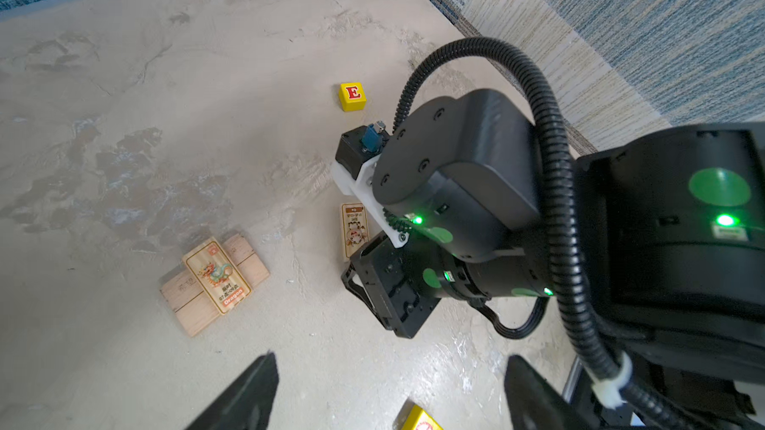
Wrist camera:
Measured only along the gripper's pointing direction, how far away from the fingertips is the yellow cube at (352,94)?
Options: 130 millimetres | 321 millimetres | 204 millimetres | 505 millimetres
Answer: 321 millimetres
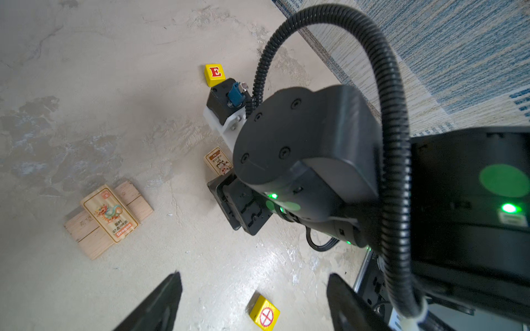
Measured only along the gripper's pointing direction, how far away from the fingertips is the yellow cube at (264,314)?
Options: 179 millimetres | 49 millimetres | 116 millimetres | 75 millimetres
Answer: 75 millimetres
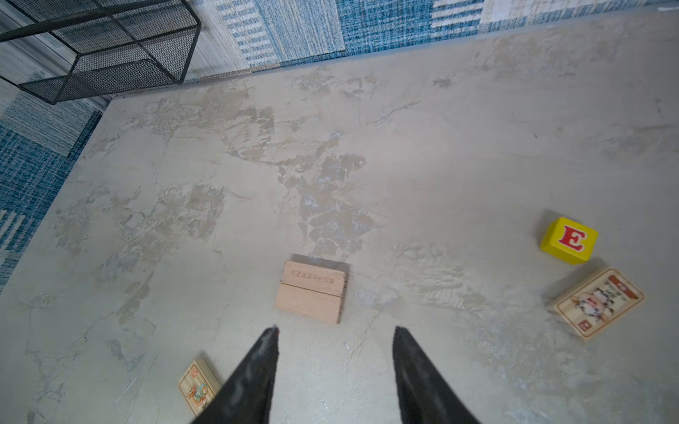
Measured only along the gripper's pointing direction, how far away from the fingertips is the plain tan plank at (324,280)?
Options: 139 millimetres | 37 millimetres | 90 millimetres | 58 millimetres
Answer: 139 millimetres
